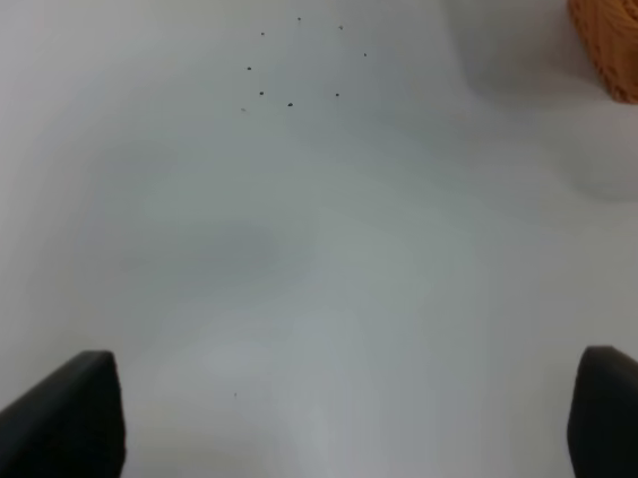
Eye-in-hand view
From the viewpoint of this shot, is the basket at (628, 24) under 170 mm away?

no

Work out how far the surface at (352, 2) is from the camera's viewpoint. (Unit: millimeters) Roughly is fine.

528 mm

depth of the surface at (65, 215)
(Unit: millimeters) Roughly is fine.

435 mm

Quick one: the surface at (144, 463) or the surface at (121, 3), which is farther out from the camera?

the surface at (121, 3)

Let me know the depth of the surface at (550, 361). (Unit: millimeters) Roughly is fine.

115 mm

